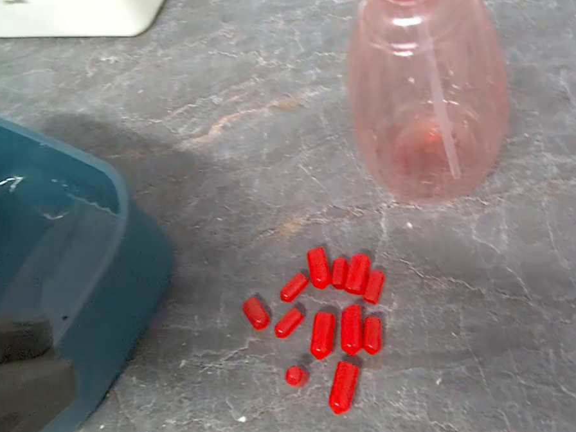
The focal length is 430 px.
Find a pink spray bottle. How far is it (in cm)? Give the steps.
Location: (425, 73)
Edges: (353, 28), (493, 28)
Size in pixels = 493 - 353 = 140 px
Real size ≈ 6.4 cm
Depth = focal length · real size / size in pixels = 430 · 6.4 / 140 = 19.7 cm
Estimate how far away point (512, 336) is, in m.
0.223
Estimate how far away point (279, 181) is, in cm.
30.4
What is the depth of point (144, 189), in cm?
33.6
